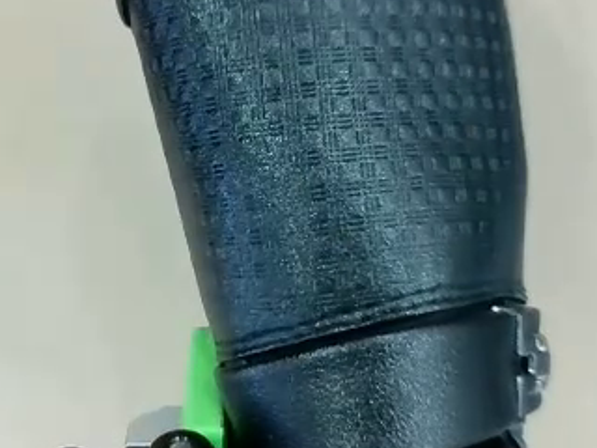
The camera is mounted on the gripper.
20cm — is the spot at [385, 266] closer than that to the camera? Yes
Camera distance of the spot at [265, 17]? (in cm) Roughly 9.0cm from the viewpoint.
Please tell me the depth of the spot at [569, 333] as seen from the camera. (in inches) About 11.9in.
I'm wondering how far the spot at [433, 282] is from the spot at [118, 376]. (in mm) Just about 277mm.
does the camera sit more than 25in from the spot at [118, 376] No
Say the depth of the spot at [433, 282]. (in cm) That's 9.5cm.
